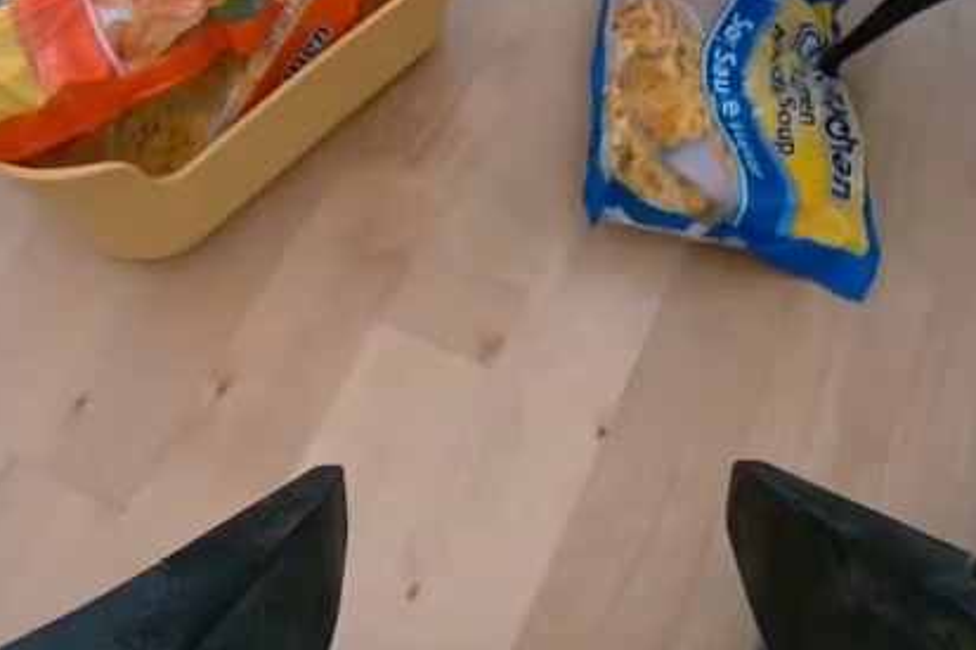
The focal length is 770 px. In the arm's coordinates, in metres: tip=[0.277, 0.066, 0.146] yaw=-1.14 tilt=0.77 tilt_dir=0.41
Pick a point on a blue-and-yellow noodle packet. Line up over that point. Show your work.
Blue-and-yellow noodle packet: pixel (726, 157)
Where the gripper would land: (504, 617)
Error right in the picture: about 0.083 m
Error up in the picture: about 0.158 m
Picture right, in the arm's axes = (cos(yaw), sin(yaw)) = (cos(-1.14), sin(-1.14)) = (0.418, -0.909)
Picture up, in the arm's axes = (-sin(yaw), cos(yaw)) = (0.909, 0.418)
Move = error right * picture right + error up * picture up = 0.083 * (0.418, -0.909) + 0.158 * (0.909, 0.418) = (0.178, -0.009) m
New position = tip + move = (0.277, 0.066) + (0.178, -0.009) = (0.455, 0.057) m
Distance to move = sqrt(0.178^2 + (-0.009)^2) = 0.178 m
Lined up before moving (within 0.02 m)? 0.178 >= 0.02, so no
